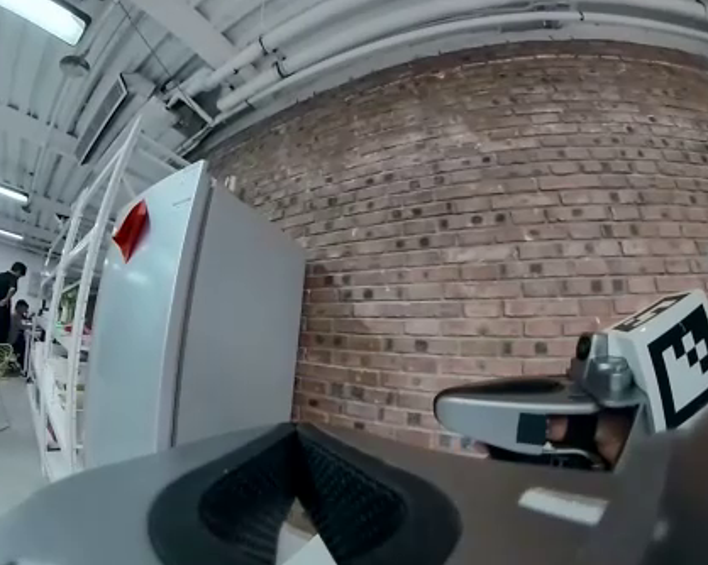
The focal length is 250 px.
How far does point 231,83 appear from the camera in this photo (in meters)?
1.374

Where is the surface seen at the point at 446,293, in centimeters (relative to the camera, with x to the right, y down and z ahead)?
(30.7, 3.4, 85.3)

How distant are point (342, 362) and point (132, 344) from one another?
68.1 centimetres

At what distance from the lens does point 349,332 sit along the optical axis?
932 mm

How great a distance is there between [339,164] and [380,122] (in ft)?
0.946

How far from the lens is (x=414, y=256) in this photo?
925mm

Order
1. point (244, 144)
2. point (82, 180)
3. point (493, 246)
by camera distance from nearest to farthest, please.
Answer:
1. point (493, 246)
2. point (244, 144)
3. point (82, 180)

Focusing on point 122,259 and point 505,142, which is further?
point 505,142

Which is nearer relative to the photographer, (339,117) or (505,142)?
(505,142)

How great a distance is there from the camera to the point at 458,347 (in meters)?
0.795

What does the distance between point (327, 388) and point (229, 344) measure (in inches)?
18.16

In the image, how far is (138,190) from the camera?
1.060 m

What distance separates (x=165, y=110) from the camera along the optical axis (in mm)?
1313

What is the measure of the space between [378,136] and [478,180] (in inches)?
19.60

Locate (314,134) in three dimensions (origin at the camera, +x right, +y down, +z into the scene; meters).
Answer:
(-0.188, -0.811, 1.289)

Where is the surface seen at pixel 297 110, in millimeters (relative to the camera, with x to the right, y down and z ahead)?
(-307, -1079, 1418)

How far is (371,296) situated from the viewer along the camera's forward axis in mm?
941

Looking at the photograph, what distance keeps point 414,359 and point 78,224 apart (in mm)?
2138

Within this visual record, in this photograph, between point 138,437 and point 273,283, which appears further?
point 273,283

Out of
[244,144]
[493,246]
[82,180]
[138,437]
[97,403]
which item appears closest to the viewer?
[138,437]

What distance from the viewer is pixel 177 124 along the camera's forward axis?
145.2 centimetres

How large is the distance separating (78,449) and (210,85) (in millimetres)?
1983

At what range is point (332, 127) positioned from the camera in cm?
125.5
